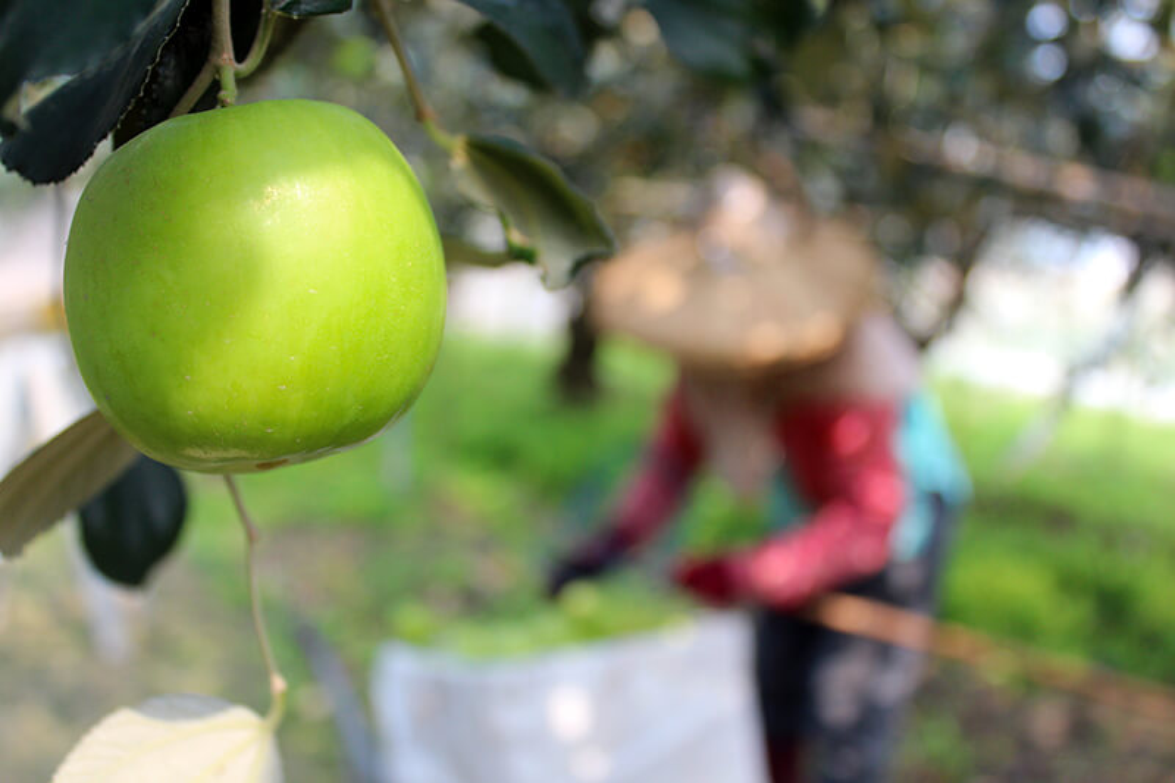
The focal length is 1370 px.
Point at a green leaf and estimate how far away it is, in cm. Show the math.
Position in the image: (176, 745)
Edge pixels: (71, 751), (276, 742)
Apparent span = √((276 - 71)² + (751 - 742)²) = 205 px
Actual span ≈ 3.9 cm
Depth = focal length × actual span / apparent span = 1370 × 3.9 / 205 = 26.1 cm
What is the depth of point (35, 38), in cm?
24.4
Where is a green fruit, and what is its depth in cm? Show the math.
Position in the image: (253, 285)
Edge pixels: (80, 367), (426, 206)
Apparent span = √((426 - 80)² + (367 - 206)²) = 382 px
Actual span ≈ 6.7 cm
Depth = focal length × actual span / apparent span = 1370 × 6.7 / 382 = 24.0 cm
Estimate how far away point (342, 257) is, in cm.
24.0
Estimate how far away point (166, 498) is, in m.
0.307
